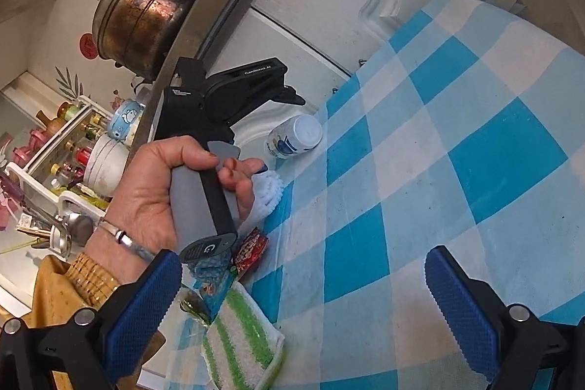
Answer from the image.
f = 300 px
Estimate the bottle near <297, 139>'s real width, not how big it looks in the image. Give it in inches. 1.6 in
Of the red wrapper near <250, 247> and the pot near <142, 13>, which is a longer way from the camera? the pot
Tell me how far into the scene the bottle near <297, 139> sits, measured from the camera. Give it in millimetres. 322 mm
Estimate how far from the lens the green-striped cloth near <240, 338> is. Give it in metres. 0.205 m
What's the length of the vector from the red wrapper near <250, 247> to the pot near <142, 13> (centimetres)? 48.4 cm
